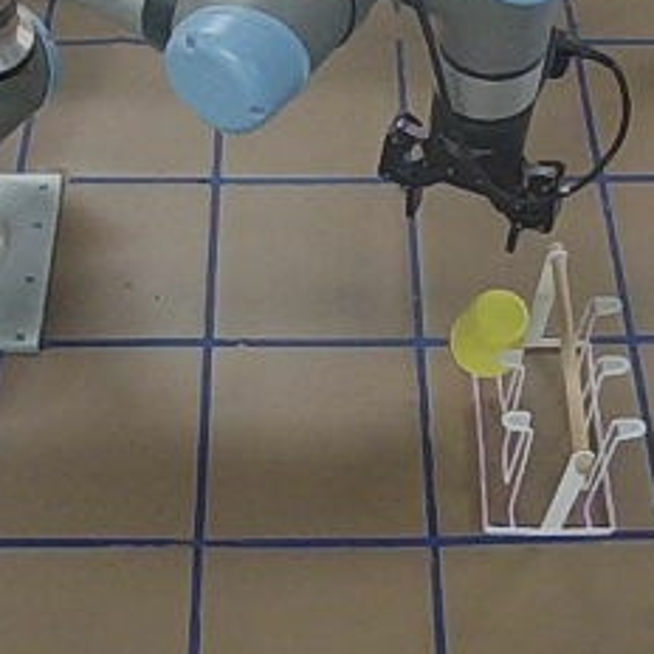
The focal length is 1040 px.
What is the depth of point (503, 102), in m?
0.716
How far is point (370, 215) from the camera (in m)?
1.267
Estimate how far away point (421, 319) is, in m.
1.192
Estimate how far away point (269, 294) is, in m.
1.215
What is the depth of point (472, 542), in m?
1.059
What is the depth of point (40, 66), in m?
1.107
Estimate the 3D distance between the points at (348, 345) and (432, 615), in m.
0.325
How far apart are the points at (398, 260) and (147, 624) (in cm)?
51.3
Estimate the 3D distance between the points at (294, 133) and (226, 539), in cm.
56.0
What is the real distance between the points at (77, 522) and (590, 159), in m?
0.769
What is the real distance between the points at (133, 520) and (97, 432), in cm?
11.2
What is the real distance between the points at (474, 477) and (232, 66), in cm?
61.0
